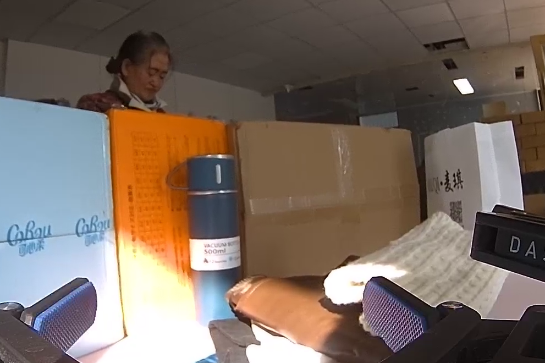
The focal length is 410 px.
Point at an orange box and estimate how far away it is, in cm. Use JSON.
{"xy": [148, 146], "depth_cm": 51.3}
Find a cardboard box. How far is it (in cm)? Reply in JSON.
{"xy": [325, 192], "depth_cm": 65.2}
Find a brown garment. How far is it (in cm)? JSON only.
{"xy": [295, 309], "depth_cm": 36.6}
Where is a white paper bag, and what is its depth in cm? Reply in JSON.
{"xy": [472, 163], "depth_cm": 65.7}
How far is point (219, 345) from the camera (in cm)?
41.5
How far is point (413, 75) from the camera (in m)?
5.24
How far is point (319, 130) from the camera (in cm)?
65.7
